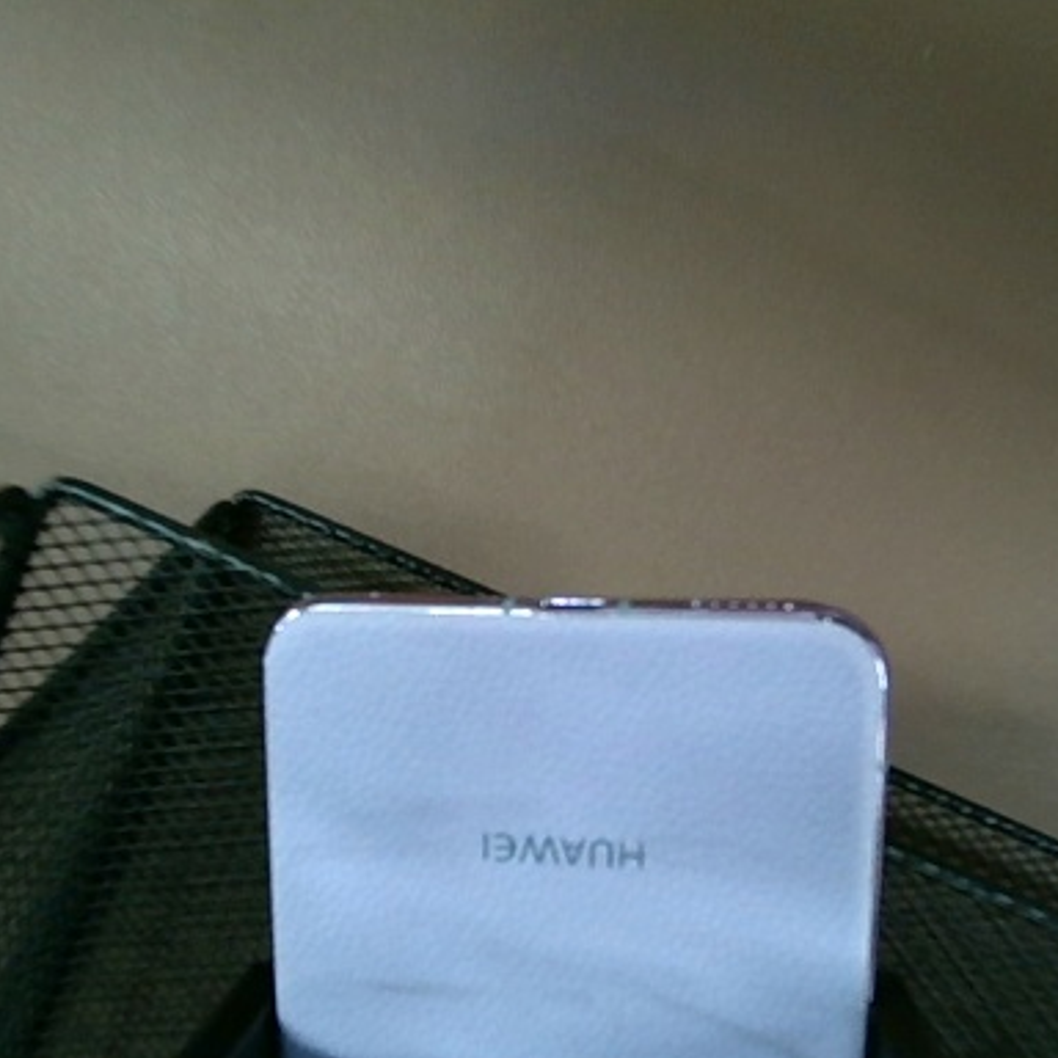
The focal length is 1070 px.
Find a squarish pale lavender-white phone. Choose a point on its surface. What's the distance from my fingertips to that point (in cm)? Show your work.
Where the fingertips would meet: at (587, 1006), depth ~ 16.4 cm
Squarish pale lavender-white phone: at (571, 924), depth ~ 12.2 cm
Ahead = object depth - fingertip depth = 12.2 - 16.4 = -4.2 cm
Right of the fingertips ~ 0.1 cm
Down from the fingertips ~ -2.5 cm
Distance = sqrt(ahead**2 + right**2 + down**2) = sqrt((-4.2)**2 + 0.1**2 + (-2.5)**2) = 4.9 cm
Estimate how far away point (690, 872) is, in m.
0.120
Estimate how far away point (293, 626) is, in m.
0.122
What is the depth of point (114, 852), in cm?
22.2
